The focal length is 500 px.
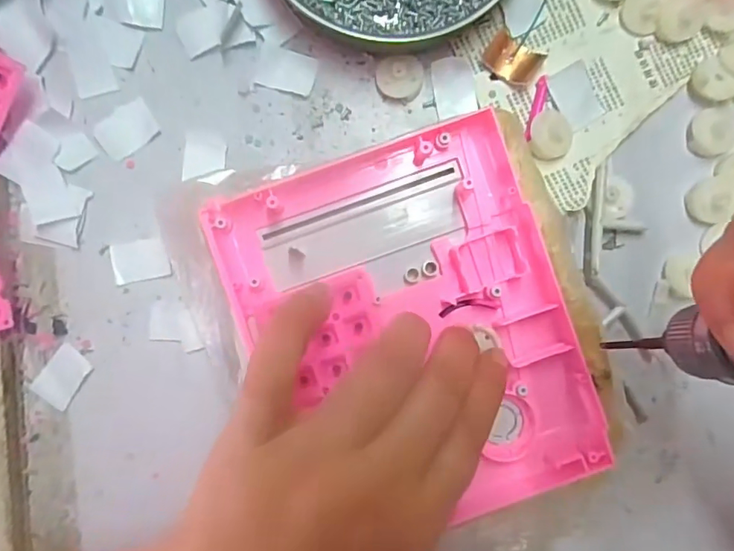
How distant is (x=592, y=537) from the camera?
0.866ft

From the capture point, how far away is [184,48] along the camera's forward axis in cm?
25.4

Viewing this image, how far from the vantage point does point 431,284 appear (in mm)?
228

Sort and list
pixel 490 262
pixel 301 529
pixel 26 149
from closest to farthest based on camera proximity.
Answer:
pixel 301 529
pixel 490 262
pixel 26 149

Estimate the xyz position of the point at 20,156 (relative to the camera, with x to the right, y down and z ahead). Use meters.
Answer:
(-0.172, -0.059, 0.250)

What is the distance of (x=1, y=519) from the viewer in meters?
0.24

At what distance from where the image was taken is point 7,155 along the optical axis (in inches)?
9.77

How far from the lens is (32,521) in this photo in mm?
254

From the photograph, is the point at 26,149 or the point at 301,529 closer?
the point at 301,529

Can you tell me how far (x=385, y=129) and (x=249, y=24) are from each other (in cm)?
8.5

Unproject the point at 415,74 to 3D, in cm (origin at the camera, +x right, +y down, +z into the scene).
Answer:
(2.4, -9.9, 24.9)

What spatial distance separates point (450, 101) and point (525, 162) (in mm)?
60

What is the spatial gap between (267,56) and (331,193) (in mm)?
86

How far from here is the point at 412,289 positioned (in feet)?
0.74

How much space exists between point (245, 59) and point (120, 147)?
0.08 metres

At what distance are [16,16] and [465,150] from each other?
231 mm

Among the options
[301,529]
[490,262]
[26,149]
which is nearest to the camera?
[301,529]

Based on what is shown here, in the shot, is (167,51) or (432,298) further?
(167,51)

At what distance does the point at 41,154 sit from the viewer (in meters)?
0.25

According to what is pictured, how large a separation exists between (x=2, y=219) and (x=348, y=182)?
0.17 metres

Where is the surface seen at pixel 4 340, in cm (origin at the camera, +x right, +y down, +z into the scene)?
(-17.8, 3.2, 24.7)

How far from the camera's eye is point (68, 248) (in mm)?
253
